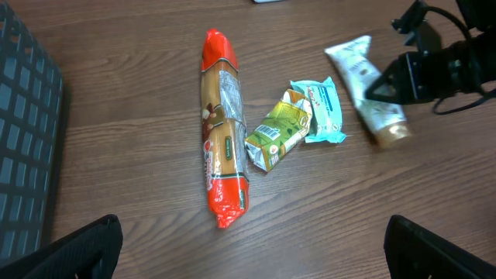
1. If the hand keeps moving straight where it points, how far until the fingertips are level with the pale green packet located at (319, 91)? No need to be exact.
Around 33 centimetres
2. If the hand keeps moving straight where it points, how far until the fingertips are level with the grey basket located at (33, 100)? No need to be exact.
Around 22 centimetres
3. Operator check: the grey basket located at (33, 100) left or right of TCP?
Left
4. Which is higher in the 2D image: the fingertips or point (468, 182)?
Point (468, 182)
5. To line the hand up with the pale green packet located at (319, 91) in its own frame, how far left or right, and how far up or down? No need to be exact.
Right: 12 centimetres, down: 4 centimetres
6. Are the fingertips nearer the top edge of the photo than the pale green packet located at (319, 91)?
No
